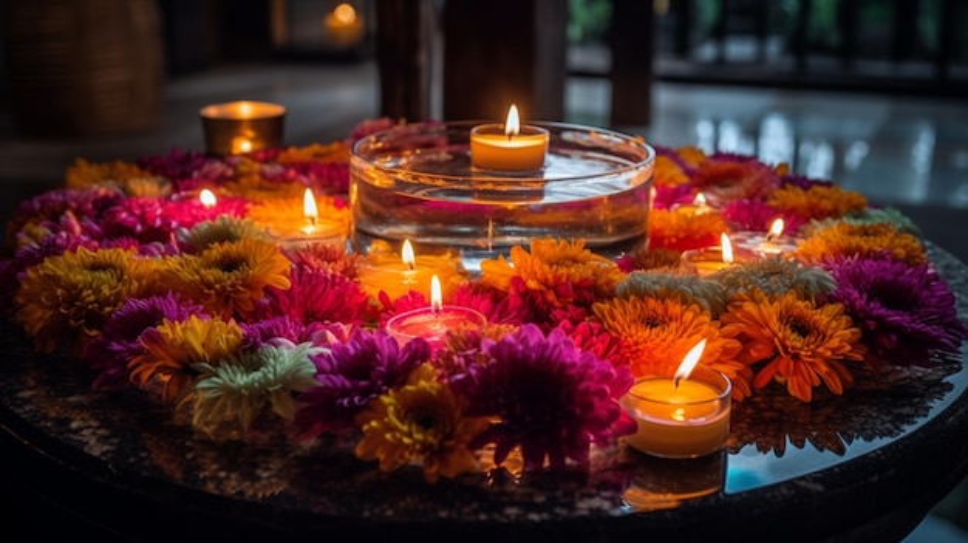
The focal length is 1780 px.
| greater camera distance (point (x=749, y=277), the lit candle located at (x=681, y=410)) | point (x=749, y=277) |
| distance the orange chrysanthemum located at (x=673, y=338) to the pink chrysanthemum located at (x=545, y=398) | 3 inches |
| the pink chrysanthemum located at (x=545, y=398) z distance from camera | 26 inches |
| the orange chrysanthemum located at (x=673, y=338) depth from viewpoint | 29 inches |
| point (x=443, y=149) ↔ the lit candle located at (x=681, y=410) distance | 15 inches |
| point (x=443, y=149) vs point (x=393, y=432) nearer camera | point (x=393, y=432) |
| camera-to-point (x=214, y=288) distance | 30 inches |
